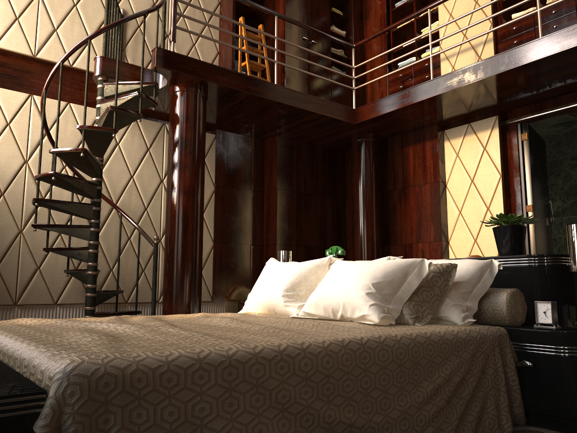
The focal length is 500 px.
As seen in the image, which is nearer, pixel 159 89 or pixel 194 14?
pixel 159 89

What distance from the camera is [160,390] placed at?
1.03 meters

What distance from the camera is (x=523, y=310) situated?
6.78 feet

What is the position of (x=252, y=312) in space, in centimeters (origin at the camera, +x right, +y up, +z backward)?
(-18, -48, -251)

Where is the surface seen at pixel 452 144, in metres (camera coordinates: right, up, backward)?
(1.68, 0.73, -5.10)

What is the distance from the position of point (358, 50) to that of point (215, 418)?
5830 mm

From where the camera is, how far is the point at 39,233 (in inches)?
164

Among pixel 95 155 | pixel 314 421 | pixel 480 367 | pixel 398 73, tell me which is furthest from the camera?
pixel 398 73

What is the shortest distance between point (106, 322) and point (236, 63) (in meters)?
4.48

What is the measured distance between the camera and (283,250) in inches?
214

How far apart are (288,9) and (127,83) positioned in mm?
2398

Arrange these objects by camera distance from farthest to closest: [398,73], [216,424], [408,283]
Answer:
1. [398,73]
2. [408,283]
3. [216,424]

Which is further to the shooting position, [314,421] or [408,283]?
[408,283]

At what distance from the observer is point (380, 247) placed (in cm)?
539

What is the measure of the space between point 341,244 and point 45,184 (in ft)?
10.7

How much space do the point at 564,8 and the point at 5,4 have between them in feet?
15.8

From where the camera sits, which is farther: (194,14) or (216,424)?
(194,14)

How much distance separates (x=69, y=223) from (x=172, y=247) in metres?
0.98

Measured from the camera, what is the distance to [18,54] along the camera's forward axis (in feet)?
13.9

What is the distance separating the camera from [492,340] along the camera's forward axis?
181cm

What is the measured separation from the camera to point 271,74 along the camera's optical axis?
5598 millimetres

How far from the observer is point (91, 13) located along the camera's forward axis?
4649 millimetres

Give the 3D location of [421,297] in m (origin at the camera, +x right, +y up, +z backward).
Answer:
(0.52, -0.32, -1.95)
